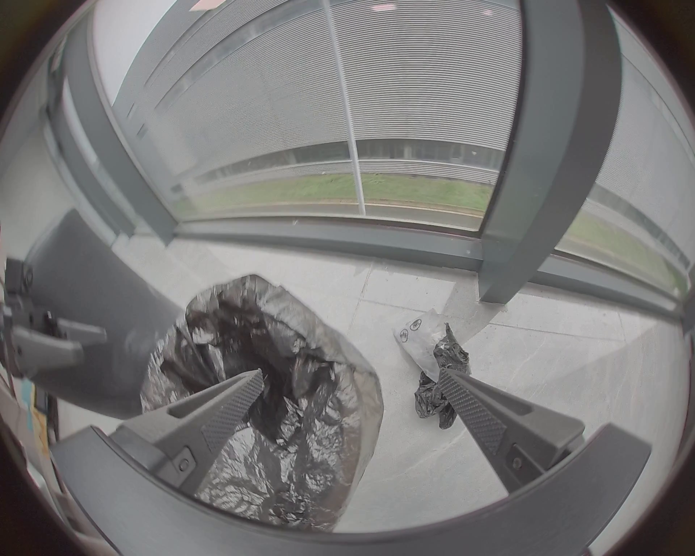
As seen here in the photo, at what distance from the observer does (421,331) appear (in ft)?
0.95

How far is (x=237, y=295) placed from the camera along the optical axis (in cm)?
17.1

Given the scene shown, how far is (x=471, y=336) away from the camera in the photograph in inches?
12.82

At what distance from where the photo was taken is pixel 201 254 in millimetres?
672

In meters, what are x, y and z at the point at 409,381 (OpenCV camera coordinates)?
(0.112, 0.184, 0.305)

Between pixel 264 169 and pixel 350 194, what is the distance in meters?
0.26

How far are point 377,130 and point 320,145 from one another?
135mm

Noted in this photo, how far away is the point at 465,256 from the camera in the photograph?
38.0 centimetres

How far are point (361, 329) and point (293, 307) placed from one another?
10.01 inches

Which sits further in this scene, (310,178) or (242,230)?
(242,230)

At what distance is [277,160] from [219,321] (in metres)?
0.44

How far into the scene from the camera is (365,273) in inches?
18.16

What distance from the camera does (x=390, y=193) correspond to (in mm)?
422

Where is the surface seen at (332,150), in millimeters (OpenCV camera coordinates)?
(-34, -291, 374)

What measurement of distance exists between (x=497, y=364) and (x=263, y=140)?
72.6 centimetres

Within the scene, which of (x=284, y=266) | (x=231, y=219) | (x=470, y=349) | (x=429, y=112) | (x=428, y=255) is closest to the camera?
(x=429, y=112)

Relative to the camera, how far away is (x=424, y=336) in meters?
0.28

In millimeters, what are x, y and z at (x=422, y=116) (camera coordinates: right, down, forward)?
(136, -295, 261)

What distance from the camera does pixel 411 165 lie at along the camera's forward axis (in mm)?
348

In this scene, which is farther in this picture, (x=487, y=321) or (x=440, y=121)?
(x=487, y=321)

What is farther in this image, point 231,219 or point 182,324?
point 231,219

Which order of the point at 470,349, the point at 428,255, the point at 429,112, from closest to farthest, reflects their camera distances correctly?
the point at 429,112 < the point at 470,349 < the point at 428,255

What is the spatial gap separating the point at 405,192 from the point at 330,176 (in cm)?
18.8
